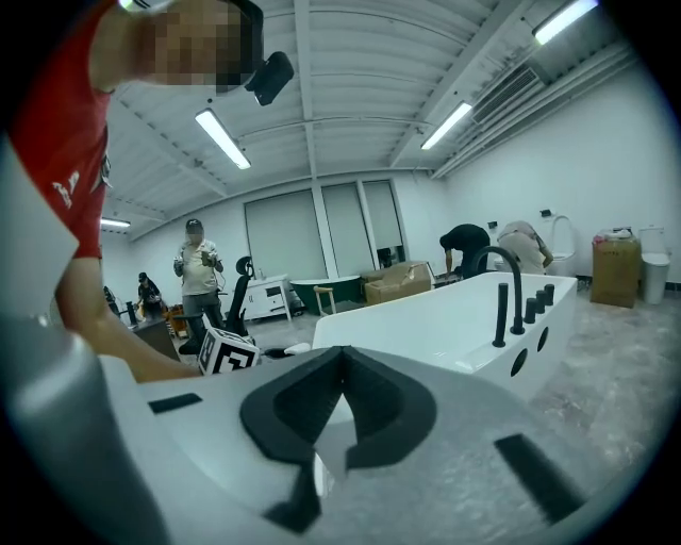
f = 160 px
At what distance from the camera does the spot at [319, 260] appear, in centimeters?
About 337.6 cm from the camera.
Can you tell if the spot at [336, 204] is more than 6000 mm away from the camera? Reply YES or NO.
NO
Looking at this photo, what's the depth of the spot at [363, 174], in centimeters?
About 330.9 cm.
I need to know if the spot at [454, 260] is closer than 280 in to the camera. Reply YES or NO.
YES
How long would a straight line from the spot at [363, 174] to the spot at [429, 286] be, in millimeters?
I get 2814 mm.
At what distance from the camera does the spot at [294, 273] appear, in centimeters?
Approximately 334.4 cm.
